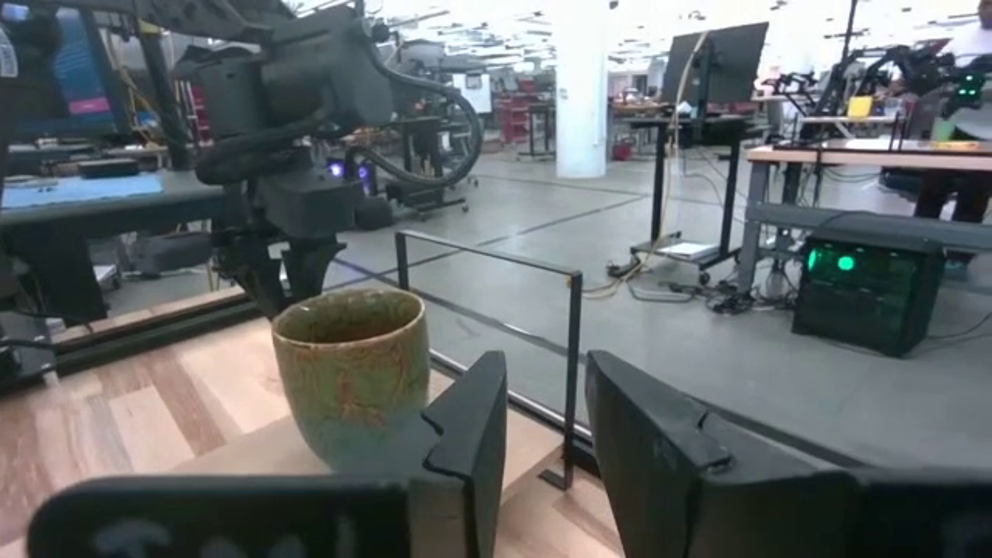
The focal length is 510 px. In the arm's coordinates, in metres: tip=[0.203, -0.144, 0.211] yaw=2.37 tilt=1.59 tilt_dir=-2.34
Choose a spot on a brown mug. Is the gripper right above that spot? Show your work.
Brown mug: pixel (369, 374)
Spot straight below the gripper: below the picture
Error right in the picture ≈ -0.091 m
Error up in the picture ≈ 0.186 m
Picture right, in the arm's axes = (cos(yaw), sin(yaw)) = (cos(2.37), sin(2.37)) = (-0.717, 0.697)
Picture up, in the arm's axes = (-sin(yaw), cos(yaw)) = (-0.697, -0.717)
Move = error right * picture right + error up * picture up = -0.091 * (-0.717, 0.697) + 0.186 * (-0.697, -0.717) = (-0.064, -0.197) m
New position = tip + move = (0.203, -0.144) + (-0.064, -0.197) = (0.139, -0.341) m
Distance to move = sqrt((-0.064)^2 + (-0.197)^2) = 0.207 m
Lined up (within 0.02 m)? 0.207 >= 0.02, so no
